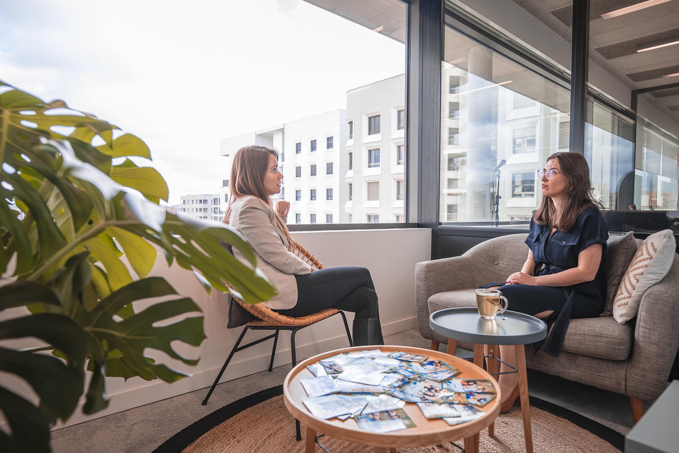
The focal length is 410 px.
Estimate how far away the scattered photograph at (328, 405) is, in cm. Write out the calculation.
Opposite edges: (302, 399), (355, 411)
Actual size ≈ 14.3 cm
Size in the image = √((355 - 302)² + (411 - 399)²) = 54 px
Distance from the camera = focal length × actual size / size in the image = 410 × 14.3 / 54 = 108.6 cm
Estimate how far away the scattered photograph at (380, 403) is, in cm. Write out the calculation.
Opposite edges: (363, 409), (405, 402)
Actual size ≈ 11.5 cm
Size in the image = √((405 - 363)² + (409 - 402)²) = 43 px
Distance from the camera = focal length × actual size / size in the image = 410 × 11.5 / 43 = 109.7 cm
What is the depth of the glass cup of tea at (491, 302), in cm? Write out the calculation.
Opposite edges: (476, 303), (508, 303)
Actual size ≈ 12.8 cm
Size in the image = 508 - 476 = 32 px
Distance from the camera = focal length × actual size / size in the image = 410 × 12.8 / 32 = 164.0 cm
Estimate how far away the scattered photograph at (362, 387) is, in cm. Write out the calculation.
Opposite edges: (334, 383), (384, 391)
Actual size ≈ 14.5 cm
Size in the image = √((384 - 334)² + (391 - 383)²) = 51 px
Distance from the camera = focal length × actual size / size in the image = 410 × 14.5 / 51 = 116.6 cm
